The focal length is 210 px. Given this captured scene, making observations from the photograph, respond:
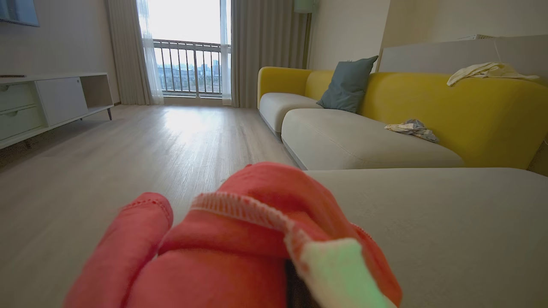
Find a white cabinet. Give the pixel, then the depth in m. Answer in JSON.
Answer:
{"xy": [52, 103], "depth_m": 1.449}

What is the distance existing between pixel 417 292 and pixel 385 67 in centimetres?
194.1

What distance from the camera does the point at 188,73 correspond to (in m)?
3.539

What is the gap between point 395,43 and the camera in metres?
1.990

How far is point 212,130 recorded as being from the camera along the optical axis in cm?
222.8

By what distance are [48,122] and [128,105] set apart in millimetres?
1968

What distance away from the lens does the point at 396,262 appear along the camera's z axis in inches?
11.90

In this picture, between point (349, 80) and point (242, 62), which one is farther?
point (242, 62)

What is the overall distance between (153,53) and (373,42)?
3.051 metres

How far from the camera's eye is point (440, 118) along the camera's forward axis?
1032mm

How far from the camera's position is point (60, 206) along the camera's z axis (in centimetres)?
93.7

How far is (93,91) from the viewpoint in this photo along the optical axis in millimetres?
2009

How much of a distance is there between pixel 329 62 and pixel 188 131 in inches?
83.25

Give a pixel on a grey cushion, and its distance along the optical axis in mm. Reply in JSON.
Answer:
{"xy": [349, 83], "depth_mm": 1679}

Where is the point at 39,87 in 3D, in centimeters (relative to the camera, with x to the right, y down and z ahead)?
(-154.2, -43.8, 132.9)

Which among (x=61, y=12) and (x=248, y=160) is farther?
(x=61, y=12)

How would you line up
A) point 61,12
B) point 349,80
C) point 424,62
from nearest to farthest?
1. point 424,62
2. point 349,80
3. point 61,12

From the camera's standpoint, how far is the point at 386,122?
1392mm

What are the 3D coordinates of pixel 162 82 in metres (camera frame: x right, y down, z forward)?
(-1.836, -1.186, 3.487)
